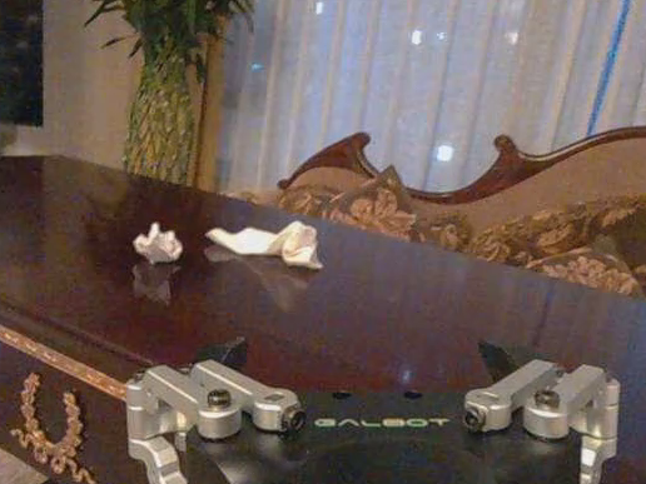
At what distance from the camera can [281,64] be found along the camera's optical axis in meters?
2.80

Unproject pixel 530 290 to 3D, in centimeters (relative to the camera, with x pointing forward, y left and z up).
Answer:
(53.4, -23.0, -5.4)

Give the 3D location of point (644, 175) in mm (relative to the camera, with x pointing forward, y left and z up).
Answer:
(1552, -1053, 218)

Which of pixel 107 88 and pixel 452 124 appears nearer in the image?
pixel 452 124

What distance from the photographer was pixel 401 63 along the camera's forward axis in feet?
8.29

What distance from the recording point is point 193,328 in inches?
13.96

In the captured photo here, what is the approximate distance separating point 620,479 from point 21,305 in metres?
0.40

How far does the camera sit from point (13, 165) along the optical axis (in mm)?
828

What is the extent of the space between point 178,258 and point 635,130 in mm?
1679

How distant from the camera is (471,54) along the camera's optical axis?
2371 mm

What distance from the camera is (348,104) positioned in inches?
105.72

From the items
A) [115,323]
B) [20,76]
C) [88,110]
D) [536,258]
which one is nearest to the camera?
[115,323]

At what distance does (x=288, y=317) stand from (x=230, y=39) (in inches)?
112.19

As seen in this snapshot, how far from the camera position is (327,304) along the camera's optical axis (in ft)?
1.40

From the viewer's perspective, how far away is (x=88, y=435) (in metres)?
0.36

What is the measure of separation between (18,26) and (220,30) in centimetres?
89.6

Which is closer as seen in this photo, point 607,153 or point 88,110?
point 607,153

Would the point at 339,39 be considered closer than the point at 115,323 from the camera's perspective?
No

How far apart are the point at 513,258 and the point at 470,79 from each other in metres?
1.23

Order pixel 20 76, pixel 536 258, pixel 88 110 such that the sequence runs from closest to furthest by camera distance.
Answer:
pixel 536 258 < pixel 20 76 < pixel 88 110

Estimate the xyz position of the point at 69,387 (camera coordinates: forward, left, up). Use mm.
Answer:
(363, 184, -106)

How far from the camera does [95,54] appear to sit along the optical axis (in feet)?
9.26

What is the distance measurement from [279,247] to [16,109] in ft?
7.79
